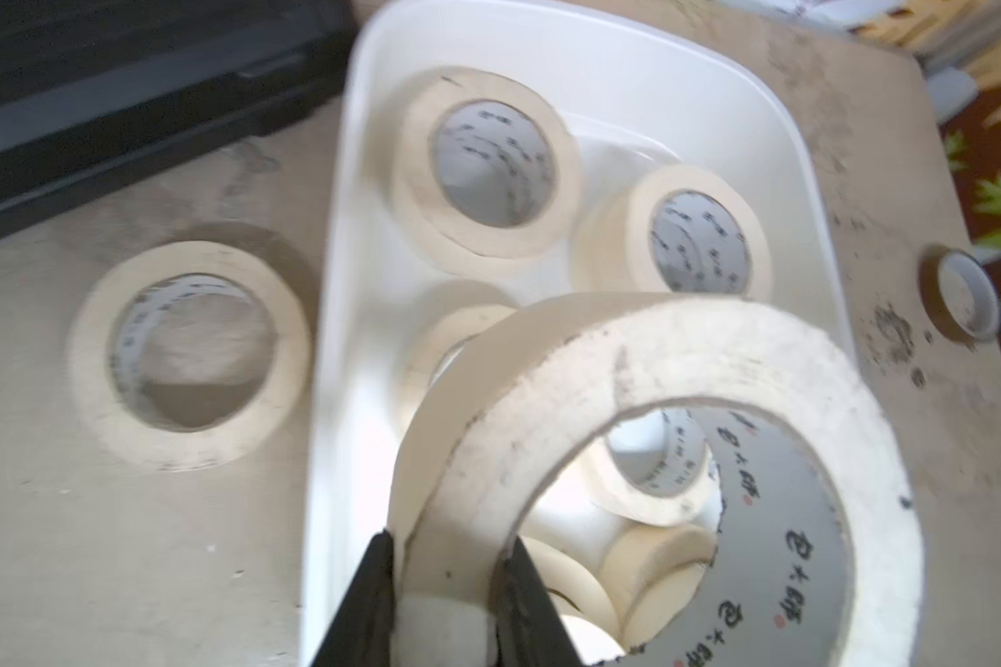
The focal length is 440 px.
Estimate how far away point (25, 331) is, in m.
0.248
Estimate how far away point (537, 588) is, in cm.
7.7
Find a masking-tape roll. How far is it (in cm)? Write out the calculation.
Pixel: (185, 270)
Endpoints: (169, 245), (209, 466)
Span in pixels = √((209 - 169)² + (466 - 245)²) = 225 px
Physical span ≈ 11.5 cm
Depth = focal length × physical span / span in pixels = 440 × 11.5 / 225 = 22.5 cm
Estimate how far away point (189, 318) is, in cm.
27.2
